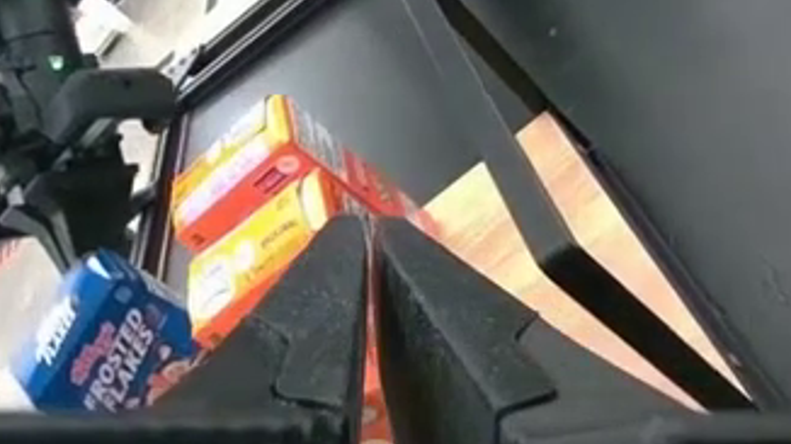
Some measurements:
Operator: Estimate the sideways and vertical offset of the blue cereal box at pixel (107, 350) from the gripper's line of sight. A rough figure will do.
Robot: 8 cm to the left, then 13 cm down
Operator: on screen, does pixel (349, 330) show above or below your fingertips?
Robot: Below
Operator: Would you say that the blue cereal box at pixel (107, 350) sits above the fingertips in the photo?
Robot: No
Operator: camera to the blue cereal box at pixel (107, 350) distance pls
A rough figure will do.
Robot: Roughly 30 cm
